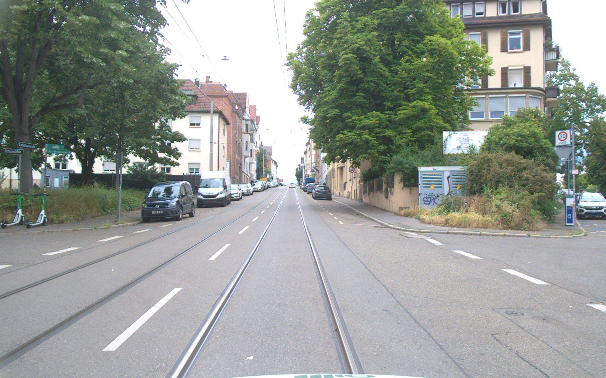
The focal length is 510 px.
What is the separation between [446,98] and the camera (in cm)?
3444

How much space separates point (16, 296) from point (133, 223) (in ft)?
50.3

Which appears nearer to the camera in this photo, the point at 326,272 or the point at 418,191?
the point at 326,272

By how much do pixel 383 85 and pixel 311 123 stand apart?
320 inches

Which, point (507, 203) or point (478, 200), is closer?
point (507, 203)

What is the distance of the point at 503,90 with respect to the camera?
41707mm

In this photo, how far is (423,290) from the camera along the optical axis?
7.84 metres

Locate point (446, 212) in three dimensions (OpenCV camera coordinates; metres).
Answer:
(6.05, 1.10, 22.22)

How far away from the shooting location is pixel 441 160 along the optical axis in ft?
92.7

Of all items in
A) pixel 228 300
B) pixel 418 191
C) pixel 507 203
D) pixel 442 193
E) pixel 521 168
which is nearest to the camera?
pixel 228 300

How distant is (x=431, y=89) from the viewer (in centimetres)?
3209

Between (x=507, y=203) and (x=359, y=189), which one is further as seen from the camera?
(x=359, y=189)

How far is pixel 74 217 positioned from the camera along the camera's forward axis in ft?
70.5

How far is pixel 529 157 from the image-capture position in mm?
26808

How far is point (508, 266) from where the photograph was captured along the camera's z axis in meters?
10.7

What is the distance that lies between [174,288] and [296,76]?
29759mm

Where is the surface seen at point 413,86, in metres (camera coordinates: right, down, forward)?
(6.49, -5.83, 31.34)

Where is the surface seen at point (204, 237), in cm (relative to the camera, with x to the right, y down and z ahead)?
(-317, 149, 1552)

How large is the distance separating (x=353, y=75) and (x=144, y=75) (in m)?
12.8

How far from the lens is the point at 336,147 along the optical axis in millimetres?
33232

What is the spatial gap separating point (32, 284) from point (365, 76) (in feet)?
95.5

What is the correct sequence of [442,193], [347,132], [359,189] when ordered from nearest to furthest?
[442,193]
[347,132]
[359,189]

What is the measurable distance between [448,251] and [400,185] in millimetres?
15802
